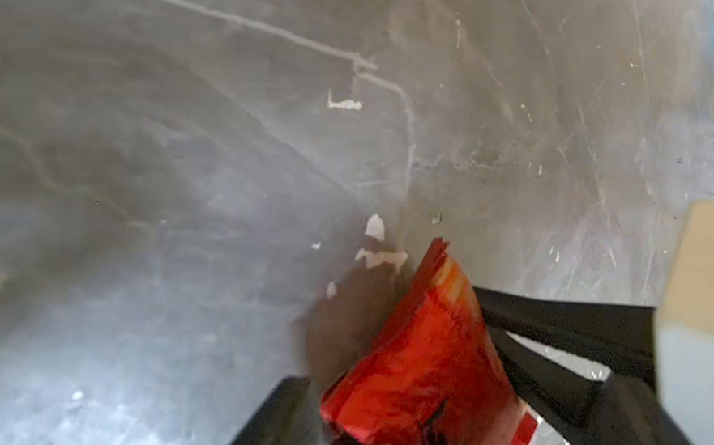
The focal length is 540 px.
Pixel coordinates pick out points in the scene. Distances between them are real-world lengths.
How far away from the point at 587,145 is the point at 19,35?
25.9cm

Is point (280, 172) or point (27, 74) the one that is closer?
point (27, 74)

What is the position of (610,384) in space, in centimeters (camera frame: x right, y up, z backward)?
(4.7, -2.7, -10.0)

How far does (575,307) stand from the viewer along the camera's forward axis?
0.17 m

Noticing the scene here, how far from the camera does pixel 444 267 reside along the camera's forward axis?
0.559ft

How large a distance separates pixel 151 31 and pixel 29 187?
0.112 ft

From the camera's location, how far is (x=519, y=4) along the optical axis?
0.680 feet

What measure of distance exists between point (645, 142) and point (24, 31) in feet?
1.20

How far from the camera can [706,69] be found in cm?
46.2

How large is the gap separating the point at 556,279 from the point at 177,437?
201mm

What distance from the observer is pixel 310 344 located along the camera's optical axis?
0.546ft

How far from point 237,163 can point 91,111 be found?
33 millimetres

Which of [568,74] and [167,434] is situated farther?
[568,74]

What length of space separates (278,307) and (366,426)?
38mm

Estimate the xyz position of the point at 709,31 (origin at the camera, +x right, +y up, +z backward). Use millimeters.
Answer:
(336, 167, -448)

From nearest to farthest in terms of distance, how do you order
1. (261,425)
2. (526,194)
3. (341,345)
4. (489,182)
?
1. (261,425)
2. (341,345)
3. (489,182)
4. (526,194)

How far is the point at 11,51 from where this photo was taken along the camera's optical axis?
0.329 ft

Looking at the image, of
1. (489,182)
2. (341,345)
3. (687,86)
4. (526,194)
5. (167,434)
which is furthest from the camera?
(687,86)

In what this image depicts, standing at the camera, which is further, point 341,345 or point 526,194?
point 526,194

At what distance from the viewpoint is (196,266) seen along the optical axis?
13.5cm

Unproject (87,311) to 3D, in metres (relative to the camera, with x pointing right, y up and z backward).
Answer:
(-0.051, -0.014, -0.122)

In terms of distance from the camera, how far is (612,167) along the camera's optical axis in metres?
0.32

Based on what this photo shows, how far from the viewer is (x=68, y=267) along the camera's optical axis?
0.12 meters
